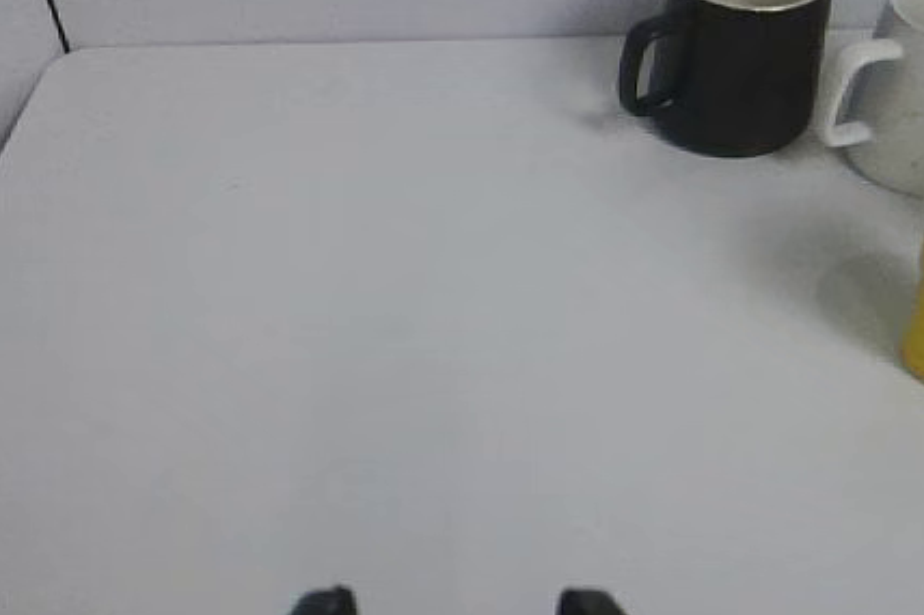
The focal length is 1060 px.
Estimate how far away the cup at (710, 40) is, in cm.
55.8
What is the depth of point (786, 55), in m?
0.544
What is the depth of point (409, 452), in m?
0.443
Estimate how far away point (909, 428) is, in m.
0.444
